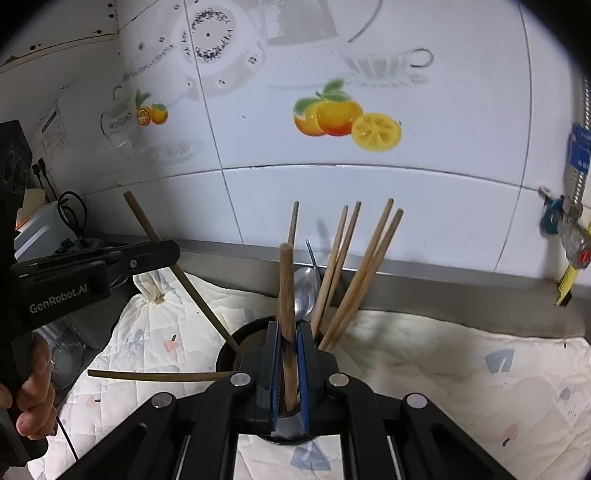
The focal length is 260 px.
1. Estimate the true distance between the surface at x=283, y=470 and the surface at x=111, y=358. Reply in plain English.
The distance is about 34.2 cm.
2. I need the actual distance from the tiled wall at x=410, y=183 to the surface at x=430, y=266, not the on-screen one. Reply in plain English.
approx 10.1 cm
3. 8 cm — is the surface at x=418, y=80 closer than that to the camera? Yes or no?
no
4. Kindly provide the distance between the surface at x=233, y=379 and the surface at x=144, y=359. Reply in plain English.
I'd say 36.2 cm.
5. checking depth order, the tiled wall at x=410, y=183 or the surface at x=233, y=379 nearer the camera? Reply in plain English.
The surface at x=233, y=379 is closer to the camera.
6. Between the surface at x=487, y=376 and the surface at x=418, y=80, how far is it? Reply in plain English.
Close to 34.1 cm.
7. The surface at x=283, y=470 is how far from the camera? Reply in plain English.
It's about 18.6 cm away.
8. Camera-wise, the surface at x=430, y=266 or the surface at x=111, y=358, which is closer? Reply in plain English.
Looks like the surface at x=430, y=266.
